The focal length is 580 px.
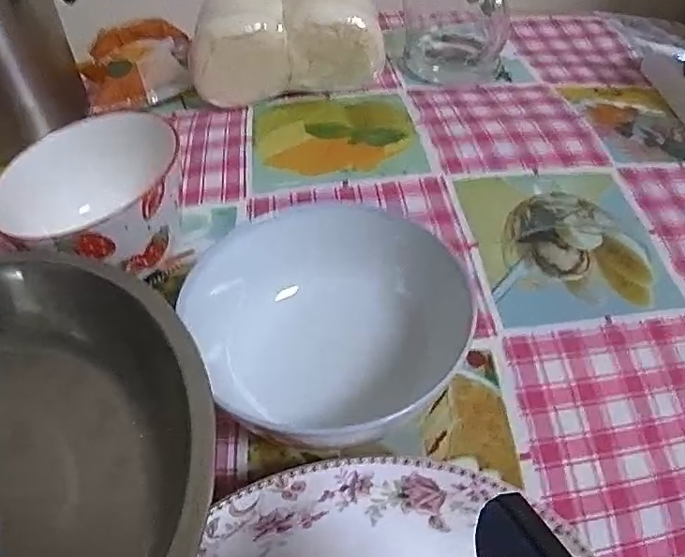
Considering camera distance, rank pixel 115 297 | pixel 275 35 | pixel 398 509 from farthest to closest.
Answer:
1. pixel 275 35
2. pixel 115 297
3. pixel 398 509

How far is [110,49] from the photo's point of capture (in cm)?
46.4

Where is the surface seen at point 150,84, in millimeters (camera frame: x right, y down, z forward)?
(-147, -157, 423)

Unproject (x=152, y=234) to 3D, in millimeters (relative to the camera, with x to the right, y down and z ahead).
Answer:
(-94, -22, 275)

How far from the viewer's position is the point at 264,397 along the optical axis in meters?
0.232

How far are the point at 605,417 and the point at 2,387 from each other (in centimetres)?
26.8

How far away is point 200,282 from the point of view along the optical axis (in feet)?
0.747

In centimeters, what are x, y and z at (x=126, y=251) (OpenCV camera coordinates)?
(-10.5, -1.4, 26.7)

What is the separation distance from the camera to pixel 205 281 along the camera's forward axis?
23.1cm

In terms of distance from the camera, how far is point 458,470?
190 millimetres

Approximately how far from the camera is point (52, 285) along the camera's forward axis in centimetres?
22.9

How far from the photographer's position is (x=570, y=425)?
9.14 inches

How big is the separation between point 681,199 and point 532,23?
0.878 ft

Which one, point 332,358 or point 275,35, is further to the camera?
point 275,35

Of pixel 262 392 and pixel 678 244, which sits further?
pixel 678 244

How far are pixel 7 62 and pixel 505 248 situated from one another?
37.6 centimetres

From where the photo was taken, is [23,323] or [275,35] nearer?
[23,323]

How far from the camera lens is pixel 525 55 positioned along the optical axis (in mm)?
479

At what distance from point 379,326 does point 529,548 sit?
16.7 centimetres

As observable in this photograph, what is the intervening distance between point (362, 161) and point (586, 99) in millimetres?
205

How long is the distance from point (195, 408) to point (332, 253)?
0.349ft

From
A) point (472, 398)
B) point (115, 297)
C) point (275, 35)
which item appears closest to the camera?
point (115, 297)

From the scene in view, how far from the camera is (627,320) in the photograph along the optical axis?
270 millimetres
